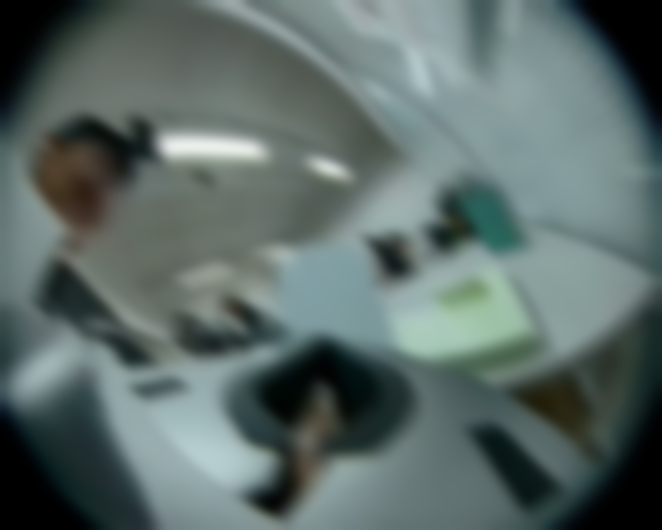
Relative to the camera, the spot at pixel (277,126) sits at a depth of 2.32 metres.
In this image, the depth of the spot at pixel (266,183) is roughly 3.42 metres.
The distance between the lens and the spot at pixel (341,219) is 5.47 metres.
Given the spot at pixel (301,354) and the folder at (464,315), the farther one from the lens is the folder at (464,315).
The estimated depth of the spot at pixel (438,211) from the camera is 3.51 metres.
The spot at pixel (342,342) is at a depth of 0.09 metres.
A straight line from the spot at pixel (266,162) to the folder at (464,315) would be 3.84 metres long.
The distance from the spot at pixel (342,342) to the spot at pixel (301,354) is 0.03 metres.
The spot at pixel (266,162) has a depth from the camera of 2.90 metres.
